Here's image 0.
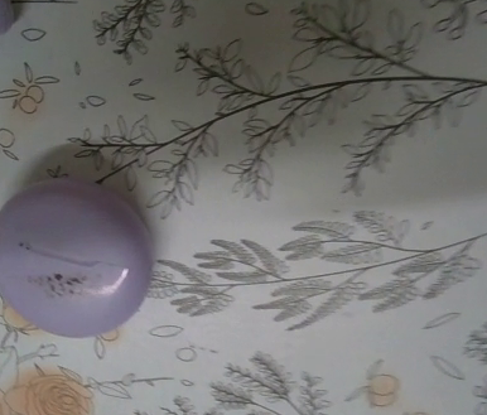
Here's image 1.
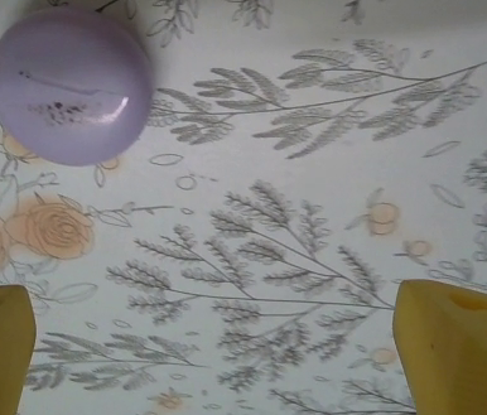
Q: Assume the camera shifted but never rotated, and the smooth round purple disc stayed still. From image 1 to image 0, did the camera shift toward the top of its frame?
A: yes
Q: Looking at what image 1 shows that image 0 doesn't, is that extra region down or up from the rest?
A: down
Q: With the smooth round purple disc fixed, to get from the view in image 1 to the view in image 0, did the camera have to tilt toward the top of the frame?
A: yes
